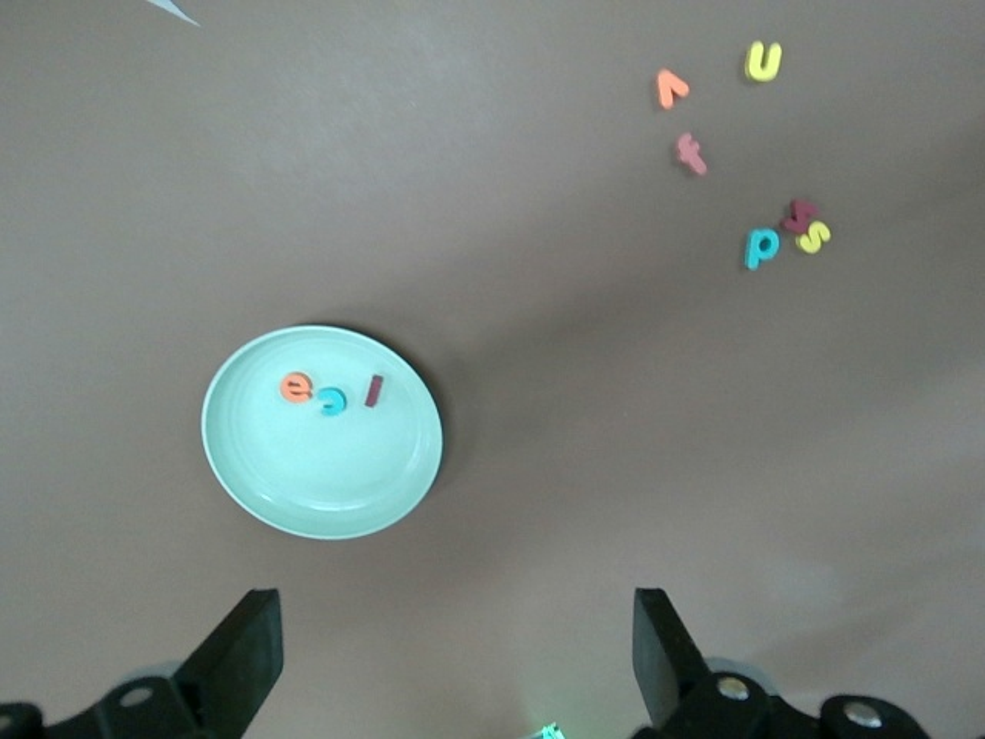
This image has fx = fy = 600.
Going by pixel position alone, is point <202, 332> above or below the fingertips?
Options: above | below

above

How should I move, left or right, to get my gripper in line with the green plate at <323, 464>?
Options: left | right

left

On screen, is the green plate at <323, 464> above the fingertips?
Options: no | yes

yes

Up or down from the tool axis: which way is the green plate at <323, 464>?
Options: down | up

down

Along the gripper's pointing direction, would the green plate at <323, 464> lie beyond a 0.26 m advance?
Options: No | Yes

Yes

